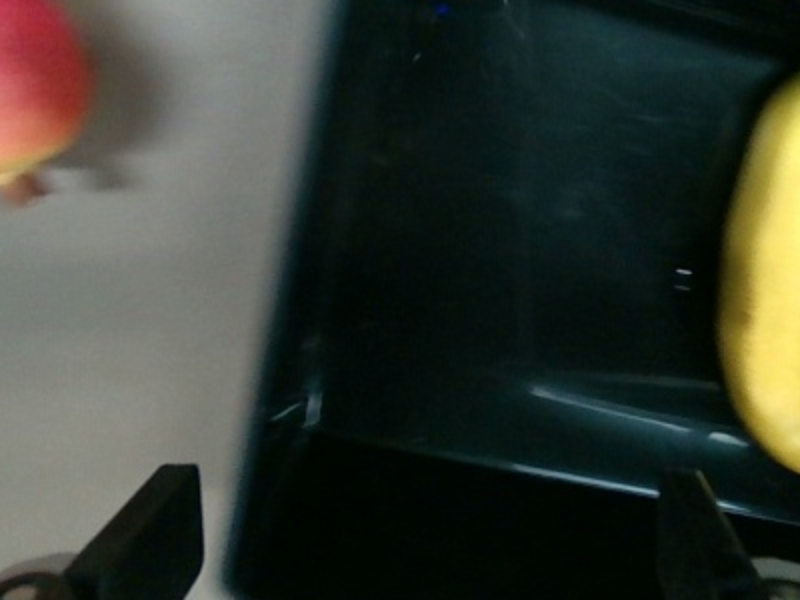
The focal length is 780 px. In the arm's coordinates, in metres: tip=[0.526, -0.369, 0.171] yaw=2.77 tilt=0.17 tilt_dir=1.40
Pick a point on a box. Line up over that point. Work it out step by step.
Box: pixel (475, 289)
Going straight down, the gripper lands at: (439, 258)
Offset right in the picture ≈ 0.015 m
Offset up in the picture ≈ -0.016 m
Picture right, in the arm's axes = (cos(yaw), sin(yaw)) = (cos(2.77), sin(2.77)) = (-0.932, 0.363)
Picture up, in the arm's axes = (-sin(yaw), cos(yaw)) = (-0.363, -0.932)
Move = offset right · picture right + offset up · picture up = 0.015 · (-0.932, 0.363) + (-0.016) · (-0.363, -0.932) = (-0.008, 0.020) m
Goal = tip + move = (0.526, -0.369) + (-0.008, 0.020) = (0.518, -0.349) m
Distance to move = √((-0.008)² + 0.020²) = 0.022 m
Lined up already (within 0.02 m)? 0.022 ≥ 0.02, so no
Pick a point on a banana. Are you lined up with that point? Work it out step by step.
Banana: pixel (795, 267)
Going straight down, the gripper lands at: (439, 258)
Offset right in the picture ≈ 0.138 m
Offset up in the picture ≈ 0.003 m
Picture right, in the arm's axes = (cos(yaw), sin(yaw)) = (cos(2.77), sin(2.77)) = (-0.932, 0.363)
Picture up, in the arm's axes = (-sin(yaw), cos(yaw)) = (-0.363, -0.932)
Move = offset right · picture right + offset up · picture up = 0.138 · (-0.932, 0.363) + 0.003 · (-0.363, -0.932) = (-0.130, 0.047) m
Goal = tip + move = (0.526, -0.369) + (-0.130, 0.047) = (0.396, -0.322) m
Distance to move = √((-0.130)² + 0.047²) = 0.138 m
Lined up (within 0.02 m)? 0.138 ≥ 0.02, so no
